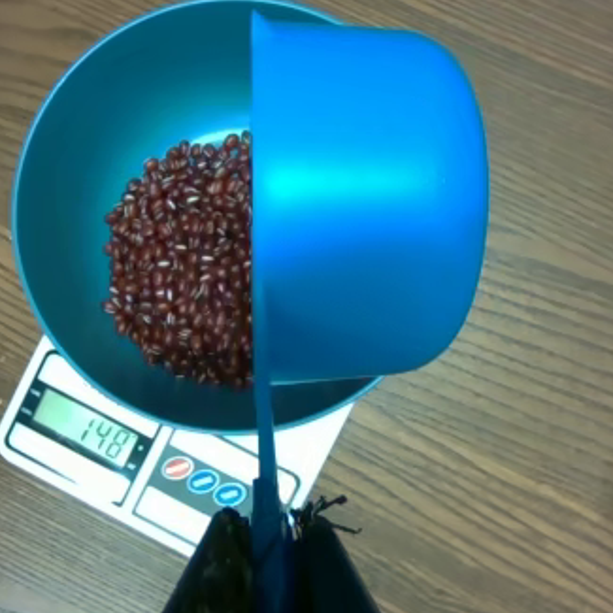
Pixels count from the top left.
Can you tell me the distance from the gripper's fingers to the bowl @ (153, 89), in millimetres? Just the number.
226
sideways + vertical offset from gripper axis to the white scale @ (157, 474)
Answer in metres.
left: 0.067 and down: 0.124
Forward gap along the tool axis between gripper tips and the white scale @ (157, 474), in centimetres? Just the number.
17.3
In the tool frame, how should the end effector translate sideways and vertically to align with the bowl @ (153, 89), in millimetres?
left: 60 and up: 53
